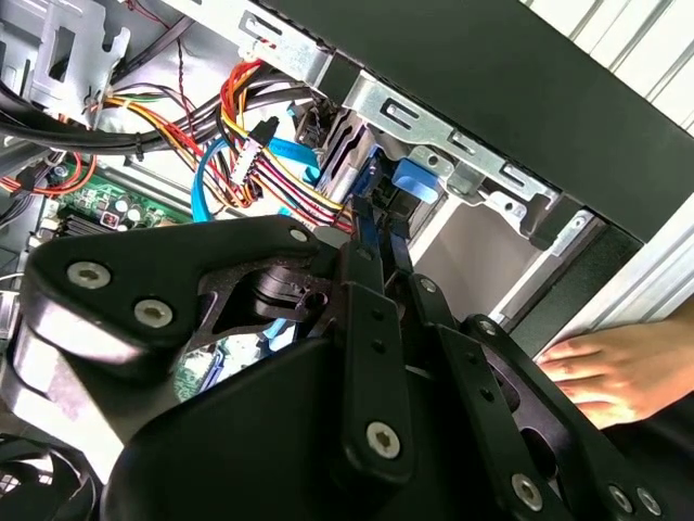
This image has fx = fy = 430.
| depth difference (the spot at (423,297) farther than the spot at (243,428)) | 54 mm |
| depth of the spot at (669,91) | 310 mm |
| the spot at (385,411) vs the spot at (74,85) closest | the spot at (385,411) |
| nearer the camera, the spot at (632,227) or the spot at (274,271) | the spot at (274,271) |
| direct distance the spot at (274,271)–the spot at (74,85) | 197 mm |
